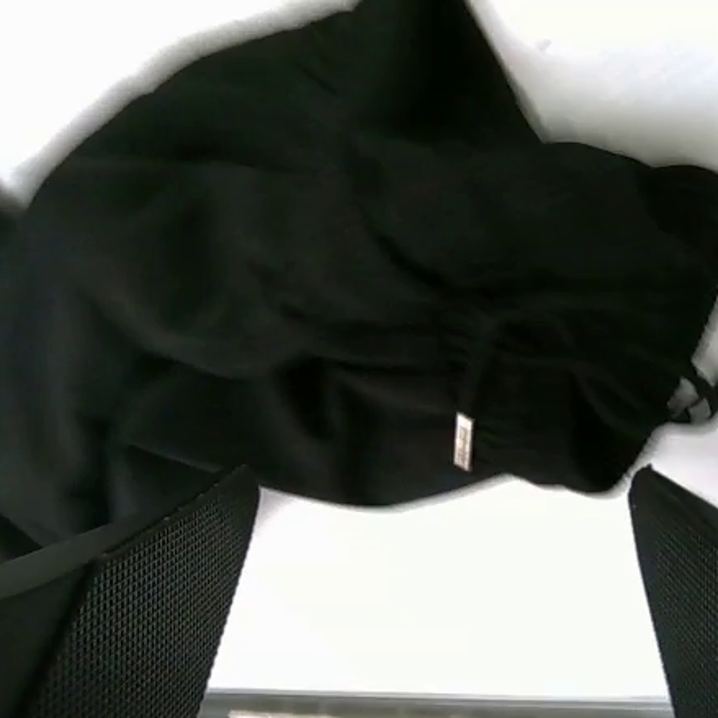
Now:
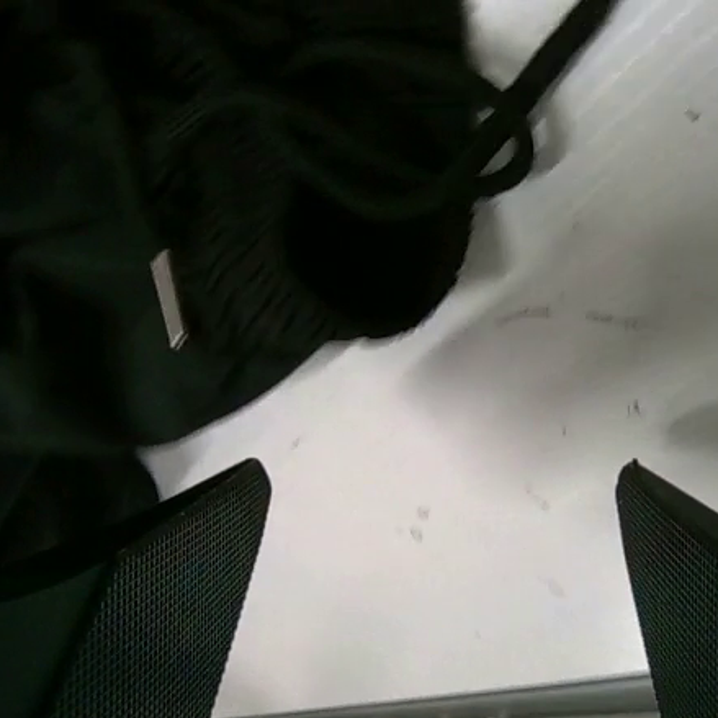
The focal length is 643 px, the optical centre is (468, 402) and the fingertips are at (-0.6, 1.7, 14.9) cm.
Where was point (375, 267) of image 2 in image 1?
[601, 446]
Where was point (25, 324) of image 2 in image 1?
[338, 424]
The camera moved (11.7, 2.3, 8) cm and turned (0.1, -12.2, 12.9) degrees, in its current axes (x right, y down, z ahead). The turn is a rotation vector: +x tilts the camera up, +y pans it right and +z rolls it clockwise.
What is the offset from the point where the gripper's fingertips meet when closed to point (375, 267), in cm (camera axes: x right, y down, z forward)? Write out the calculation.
Same point in image 1: (601, 446)
Lens distortion: small
Without the rotation = (601, 446) rotated by (-0.1, 12.2, -12.9) degrees = (759, 401)
Parallax in x = 759 - 375 = 384 px
Pixels from centre = 759 - 468 = 291 px
Depth = (focal length * move right - pixels from centre * move ahead) / parallax = (643 * 11.7 - 291 * 8) / 384 = (7523.1 - 2328) / 384 = 5195.1 / 384 = 13.5 cm
Right of the camera = (x - centre x) * depth / focal length = (375 - 468) * 13.5 / 643 = -2.0 cm
Down from the camera = (y - centre y) * depth / focal length = (267 - 402) * 13.5 / 643 = -2.8 cm
Offset = (right, down, depth) - fingertips = (-2.0, -2.8, 13.5) - (-0.6, 1.7, 14.9) = (-1.4, -4.5, -1.4) cm
Between the fingers? no
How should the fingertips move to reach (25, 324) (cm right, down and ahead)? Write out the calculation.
Same point in image 1: (338, 424)
Lens distortion: small
Without the rotation = (338, 424) rotated by (-0.1, 12.2, -12.9) degrees = (484, 437)
Parallax in x = 484 - 25 = 459 px
Pixels from centre = 484 - 468 = 16 px
Depth = (focal length * move right - pixels from centre * move ahead) / parallax = (643 * 11.7 - 16 * 8) / 459 = (7523.1 - 128) / 459 = 7395.1 / 459 = 16.1 cm
Right of the camera ≈ -11.3 cm
Down from the camera ≈ -2.0 cm
Offset = (right, down, depth) - fingertips = (-11.3, -2.0, 16.1) - (-0.6, 1.7, 14.9) = (-10.7, -3.7, 1.2) cm
Between the fingers? no
